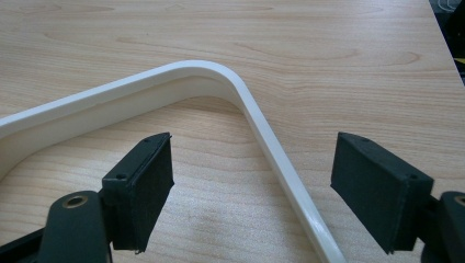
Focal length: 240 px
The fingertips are 3 cm off the table.
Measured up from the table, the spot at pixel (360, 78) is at 0 cm.
